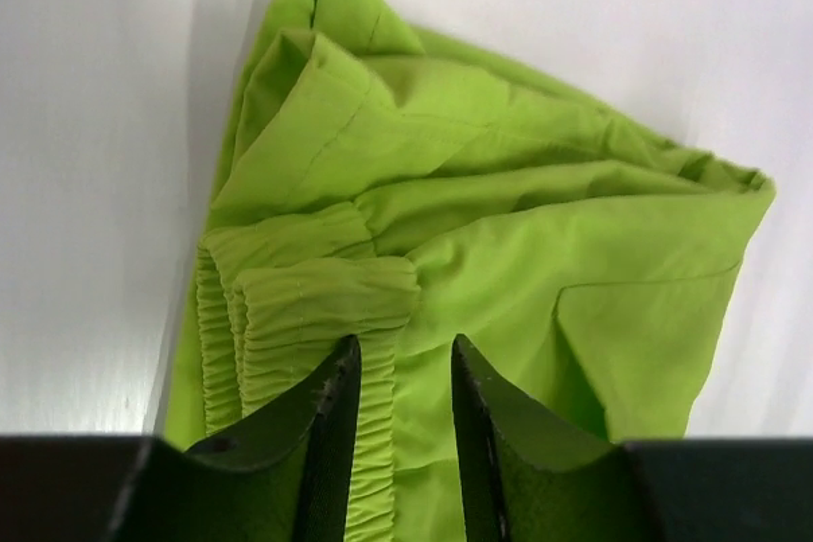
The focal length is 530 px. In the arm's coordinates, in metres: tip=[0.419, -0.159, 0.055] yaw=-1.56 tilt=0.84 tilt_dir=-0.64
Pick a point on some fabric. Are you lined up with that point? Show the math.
Fabric: pixel (419, 191)
Going straight down, the gripper lands at: (387, 337)
Offset right in the picture ~ 0.024 m
Offset up in the picture ~ 0.040 m
Picture right, in the arm's axes = (cos(yaw), sin(yaw)) = (cos(-1.56), sin(-1.56)) = (0.011, -1.000)
Picture up, in the arm's axes = (-sin(yaw), cos(yaw)) = (1.000, 0.011)
Move = offset right * picture right + offset up * picture up = 0.024 * (0.011, -1.000) + 0.040 * (1.000, 0.011) = (0.040, -0.024) m
Goal = tip + move = (0.419, -0.159) + (0.040, -0.024) = (0.459, -0.183) m
Distance to move = sqrt(0.040**2 + (-0.024)**2) = 0.047 m
Lined up (within 0.02 m)? 0.047 >= 0.02, so no
